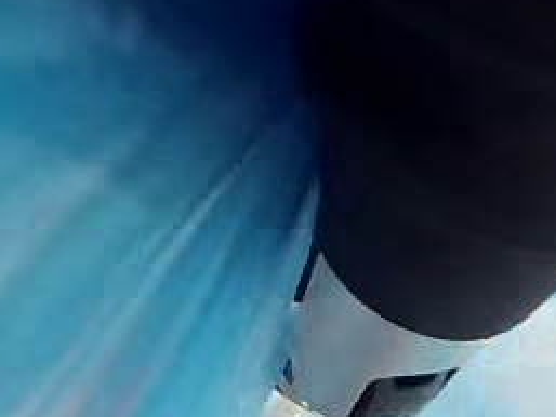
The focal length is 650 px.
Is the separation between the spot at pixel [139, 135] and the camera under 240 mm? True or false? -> True.
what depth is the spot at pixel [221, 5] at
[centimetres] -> I'd say 10.3 cm.
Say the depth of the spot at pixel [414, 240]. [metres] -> The depth is 0.097 m.
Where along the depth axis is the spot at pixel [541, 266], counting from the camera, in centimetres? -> The camera is 9.4 cm from the spot at pixel [541, 266].
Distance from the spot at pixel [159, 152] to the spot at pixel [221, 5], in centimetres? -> It's about 2.5 cm.
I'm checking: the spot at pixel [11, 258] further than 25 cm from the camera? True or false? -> False.
